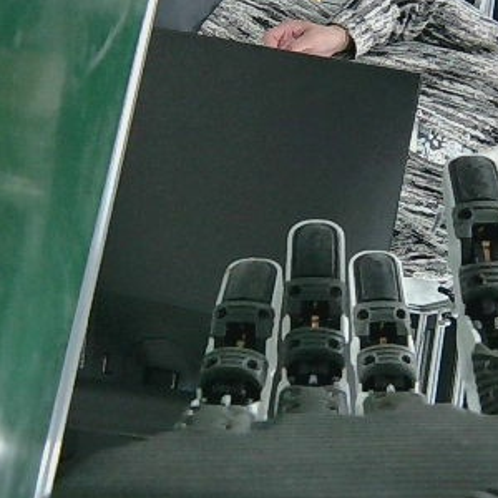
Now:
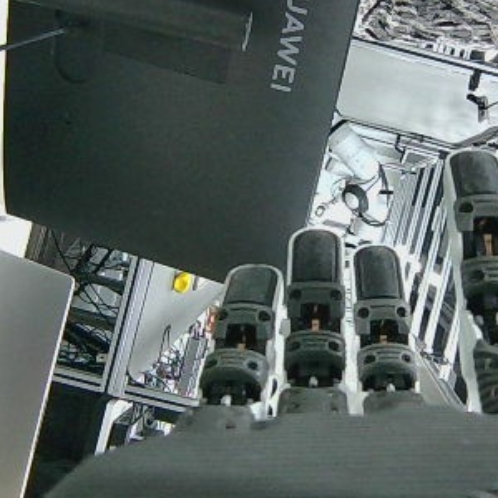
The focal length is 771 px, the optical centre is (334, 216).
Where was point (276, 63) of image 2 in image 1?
hidden
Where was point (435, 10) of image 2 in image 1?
[407, 244]
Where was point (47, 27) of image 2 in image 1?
hidden
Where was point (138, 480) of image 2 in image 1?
on the gripper
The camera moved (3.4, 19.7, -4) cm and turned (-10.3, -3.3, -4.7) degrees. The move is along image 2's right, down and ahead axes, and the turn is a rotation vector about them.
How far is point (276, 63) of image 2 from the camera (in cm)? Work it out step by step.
Same point in image 1: hidden, so can't triangulate
Estimated depth ≈ 67.6 cm
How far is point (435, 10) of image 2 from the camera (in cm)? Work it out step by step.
Same point in image 1: (407, 244)
Lens distortion: small
Corrected for the turn = (407, 244) rotated by (10.3, 3.3, 4.7) degrees = (456, 112)
Parallax in y = 112 − 10 = 102 px
Pixels from centre = 112 − 216 = -104 px
Depth = (focal length × move down − pixels from centre × move ahead) / parallax = (771 × 19.7 − (-104) × (-4)) / 102 = (15188.7 − 416) / 102 = 14772.7 / 102 = 144.8 cm
